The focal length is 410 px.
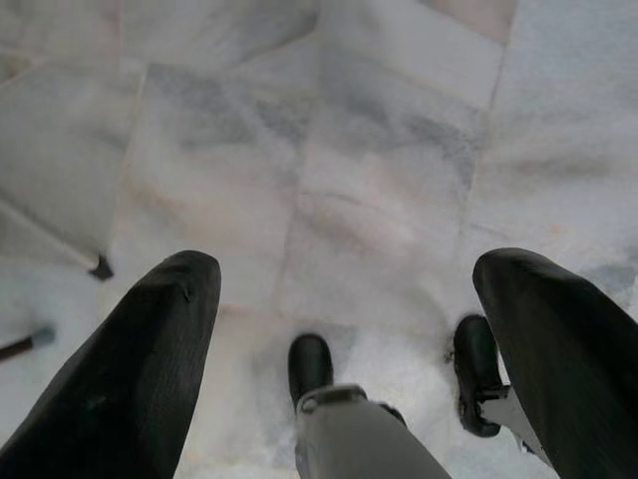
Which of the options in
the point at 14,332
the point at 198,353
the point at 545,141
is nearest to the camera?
the point at 198,353

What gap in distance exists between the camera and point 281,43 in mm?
633

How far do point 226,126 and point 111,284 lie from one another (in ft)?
0.980

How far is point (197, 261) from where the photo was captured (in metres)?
0.095

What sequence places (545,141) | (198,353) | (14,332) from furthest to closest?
(545,141)
(14,332)
(198,353)

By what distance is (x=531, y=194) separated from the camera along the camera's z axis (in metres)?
0.666

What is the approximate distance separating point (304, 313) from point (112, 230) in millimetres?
319

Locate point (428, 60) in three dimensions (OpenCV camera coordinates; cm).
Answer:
(17.0, -28.7, 65.1)

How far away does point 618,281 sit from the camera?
2.226 ft

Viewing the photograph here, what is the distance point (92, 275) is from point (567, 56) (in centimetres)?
83.8

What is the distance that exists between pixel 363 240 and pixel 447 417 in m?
0.314

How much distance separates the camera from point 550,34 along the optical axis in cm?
66.9

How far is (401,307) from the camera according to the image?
64.7 centimetres

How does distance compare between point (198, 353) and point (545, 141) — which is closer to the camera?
point (198, 353)

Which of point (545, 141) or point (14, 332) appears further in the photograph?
point (545, 141)

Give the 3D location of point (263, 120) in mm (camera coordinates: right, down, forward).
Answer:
(-91, -185, 632)

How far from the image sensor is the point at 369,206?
645 mm

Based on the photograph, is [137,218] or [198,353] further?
[137,218]

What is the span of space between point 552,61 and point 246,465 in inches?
32.15

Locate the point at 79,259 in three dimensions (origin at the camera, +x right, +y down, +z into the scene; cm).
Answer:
(-35.3, 3.0, 58.7)

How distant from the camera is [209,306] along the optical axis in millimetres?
92

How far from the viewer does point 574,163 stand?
67.2cm

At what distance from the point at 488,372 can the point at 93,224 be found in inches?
25.10
